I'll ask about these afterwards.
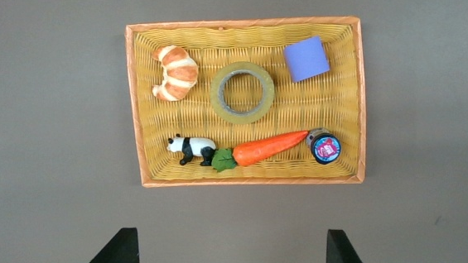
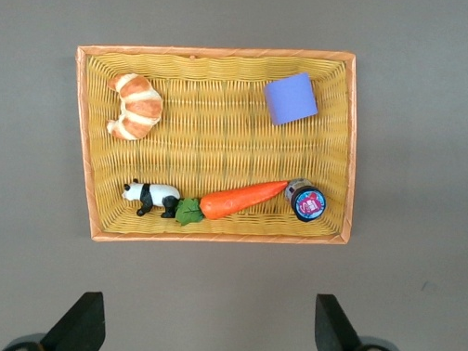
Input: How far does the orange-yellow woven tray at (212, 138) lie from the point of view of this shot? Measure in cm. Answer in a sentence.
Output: It's roughly 58.0 cm from the lens.
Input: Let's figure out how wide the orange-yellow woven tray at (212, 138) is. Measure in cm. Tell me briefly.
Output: Around 27.8 cm, I'd say.
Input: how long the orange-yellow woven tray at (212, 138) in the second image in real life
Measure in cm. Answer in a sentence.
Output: That's around 39.7 cm.
